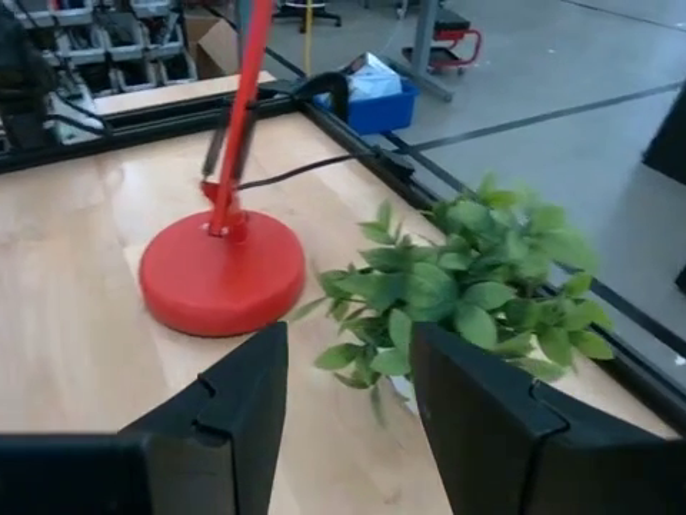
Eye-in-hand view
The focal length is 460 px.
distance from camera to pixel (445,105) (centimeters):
275.3
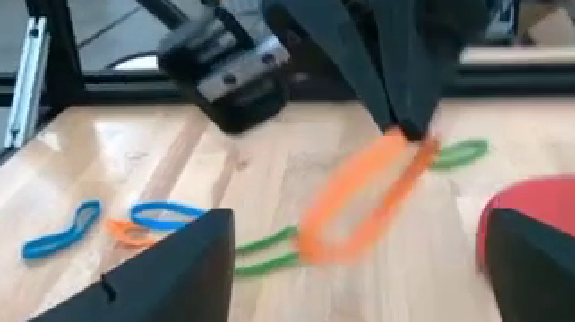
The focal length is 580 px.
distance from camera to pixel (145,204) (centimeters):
46.6
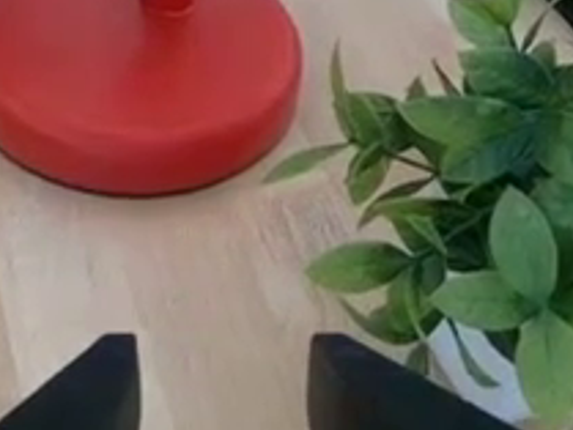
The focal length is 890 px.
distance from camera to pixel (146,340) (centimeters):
30.6
